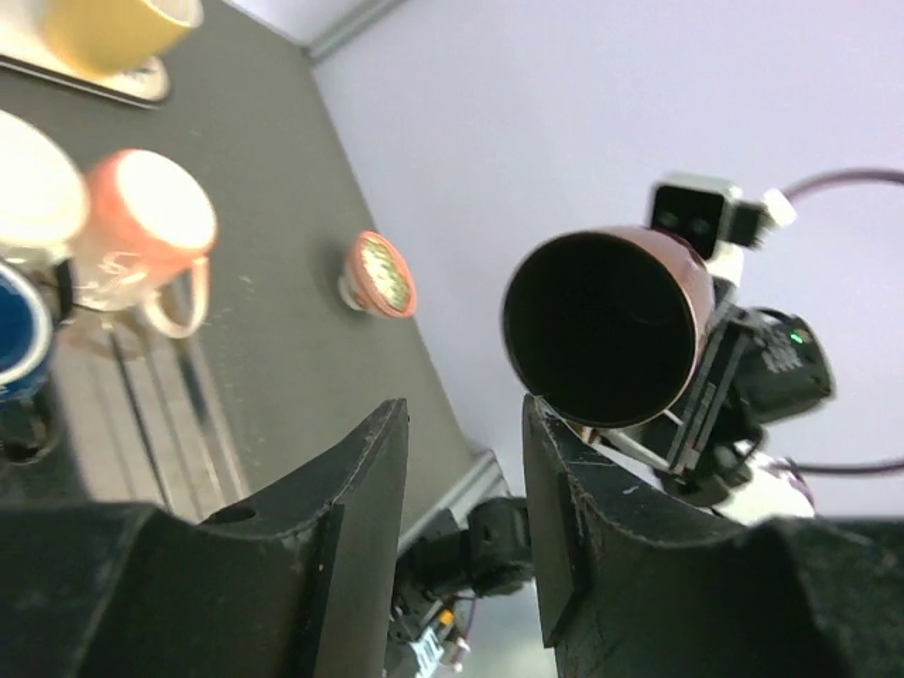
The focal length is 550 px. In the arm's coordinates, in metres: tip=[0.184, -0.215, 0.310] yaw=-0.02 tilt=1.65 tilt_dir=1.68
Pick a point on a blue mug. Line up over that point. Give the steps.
Blue mug: at (26, 318)
Where the gripper would land: left of the picture
Offset right in the picture ≈ -0.071 m, after correcting for the viewing angle (in raw pixels, the point is right of the landing spot)
Offset up in the picture ≈ 0.105 m
Picture right, in the arm's axes = (cos(yaw), sin(yaw)) = (cos(-0.02), sin(-0.02)) = (1.000, -0.020)
Picture up, in the arm's axes = (-sin(yaw), cos(yaw)) = (0.020, 1.000)
Move = offset right × picture right + offset up × picture up = -0.071 × (1.000, -0.020) + 0.105 × (0.020, 1.000) = (-0.069, 0.106) m
Target = tip + move = (0.184, -0.215) + (-0.069, 0.106) = (0.115, -0.109) m
Distance to move = √((-0.069)² + 0.106²) = 0.126 m
Lined up before moving (within 0.02 m)? 0.126 ≥ 0.02, so no
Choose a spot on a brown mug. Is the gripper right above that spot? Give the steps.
Brown mug: at (608, 307)
Where the gripper would land: left of the picture
Offset right in the picture ≈ 0.062 m
Offset up in the picture ≈ 0.089 m
Picture right, in the arm's axes = (cos(yaw), sin(yaw)) = (cos(-0.02), sin(-0.02)) = (1.000, -0.020)
Picture up, in the arm's axes = (-sin(yaw), cos(yaw)) = (0.020, 1.000)
Move = offset right × picture right + offset up × picture up = 0.062 × (1.000, -0.020) + 0.089 × (0.020, 1.000) = (0.064, 0.088) m
Target = tip + move = (0.184, -0.215) + (0.064, 0.088) = (0.248, -0.127) m
Distance to move = √(0.064² + 0.088²) = 0.109 m
Lined up (within 0.02 m)? 0.109 ≥ 0.02, so no
